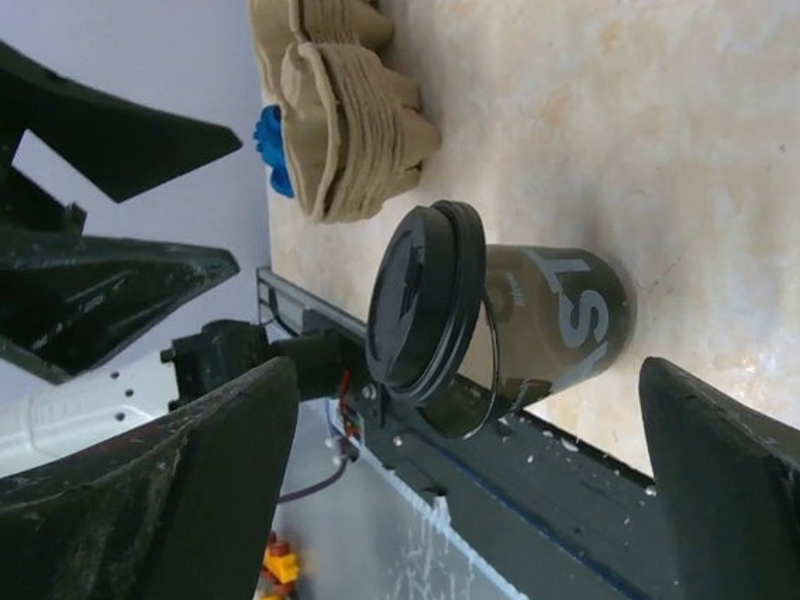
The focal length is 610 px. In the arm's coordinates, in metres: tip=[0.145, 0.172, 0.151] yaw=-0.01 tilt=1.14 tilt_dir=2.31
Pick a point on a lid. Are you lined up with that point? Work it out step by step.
Lid: at (428, 290)
Going straight down, the gripper lands at: (789, 307)
Error right in the picture ≈ -0.078 m
Error up in the picture ≈ 0.005 m
Picture right, in the arm's axes = (cos(yaw), sin(yaw)) = (cos(-0.01), sin(-0.01)) = (1.000, -0.010)
Picture up, in the arm's axes = (-sin(yaw), cos(yaw)) = (0.010, 1.000)
Move = error right × picture right + error up × picture up = -0.078 × (1.000, -0.010) + 0.005 × (0.010, 1.000) = (-0.078, 0.006) m
Goal = tip + move = (0.145, 0.172) + (-0.078, 0.006) = (0.067, 0.178) m
Length of the move = √((-0.078)² + 0.006²) = 0.078 m
Lined up (within 0.02 m)? 0.078 ≥ 0.02, so no
